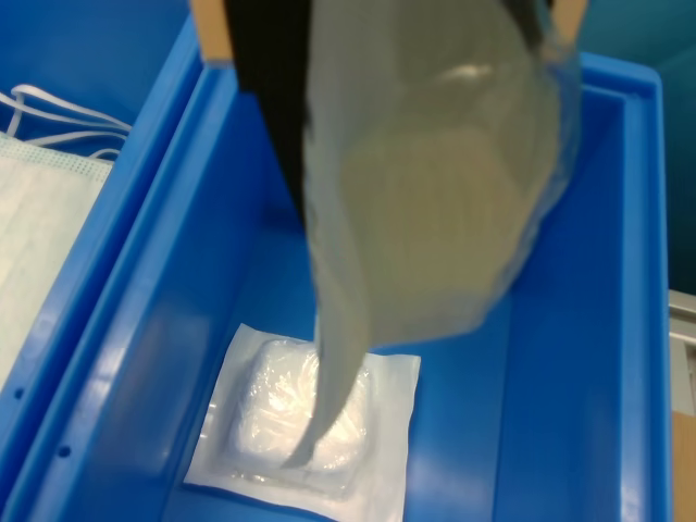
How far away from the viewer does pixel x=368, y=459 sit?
0.270 m
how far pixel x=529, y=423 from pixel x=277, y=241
0.143 m
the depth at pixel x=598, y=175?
0.241 m
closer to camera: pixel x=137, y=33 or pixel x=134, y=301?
pixel x=134, y=301
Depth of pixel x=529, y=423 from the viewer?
0.257 m
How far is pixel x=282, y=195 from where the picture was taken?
0.324 m
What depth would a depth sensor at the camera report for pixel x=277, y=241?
0.327 m
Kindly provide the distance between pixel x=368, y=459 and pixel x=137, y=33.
0.197 m
